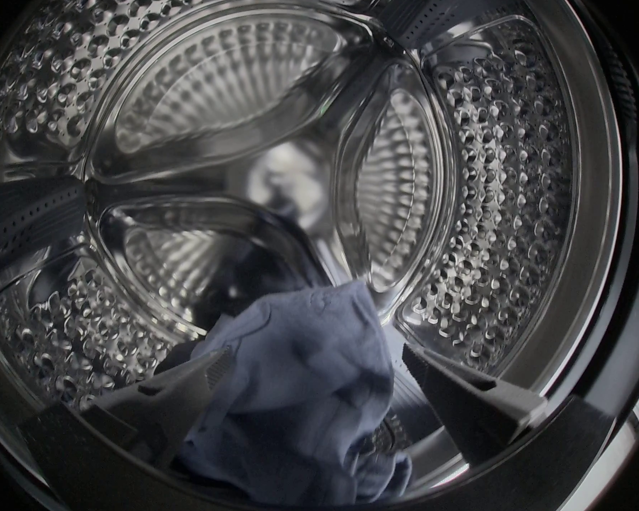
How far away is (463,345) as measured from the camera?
0.18 m

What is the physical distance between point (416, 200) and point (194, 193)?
0.30 meters

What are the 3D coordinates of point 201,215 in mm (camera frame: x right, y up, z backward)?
(-129, 44, -179)

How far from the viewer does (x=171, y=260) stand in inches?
7.13

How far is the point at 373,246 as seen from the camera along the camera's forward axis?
24.9 centimetres

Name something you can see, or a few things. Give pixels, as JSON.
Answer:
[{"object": "crumpled blue garment", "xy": [306, 419]}]

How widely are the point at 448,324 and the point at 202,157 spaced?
0.35m

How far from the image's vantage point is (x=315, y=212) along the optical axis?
8.04 inches

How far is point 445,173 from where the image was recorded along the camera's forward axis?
23.9cm

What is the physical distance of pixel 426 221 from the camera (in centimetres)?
26.6

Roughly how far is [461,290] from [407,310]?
88 mm

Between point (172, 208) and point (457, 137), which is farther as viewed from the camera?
point (457, 137)

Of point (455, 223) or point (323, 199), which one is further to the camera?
point (455, 223)

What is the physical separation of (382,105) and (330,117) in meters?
0.08

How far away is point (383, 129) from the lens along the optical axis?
200 mm

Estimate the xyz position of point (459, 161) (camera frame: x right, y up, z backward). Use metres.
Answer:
(0.205, 0.136, -0.215)

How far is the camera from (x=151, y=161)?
14.2 centimetres
